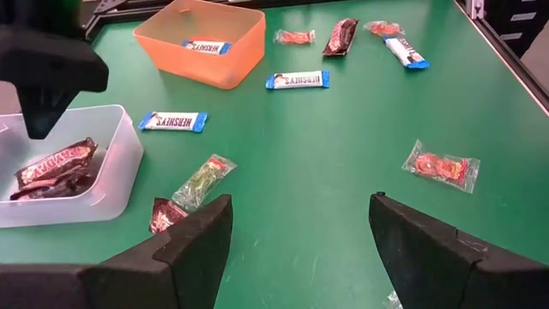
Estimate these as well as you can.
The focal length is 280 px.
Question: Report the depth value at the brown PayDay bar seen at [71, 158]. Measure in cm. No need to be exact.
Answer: 34 centimeters

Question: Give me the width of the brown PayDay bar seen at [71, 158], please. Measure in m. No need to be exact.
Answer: 0.03 meters

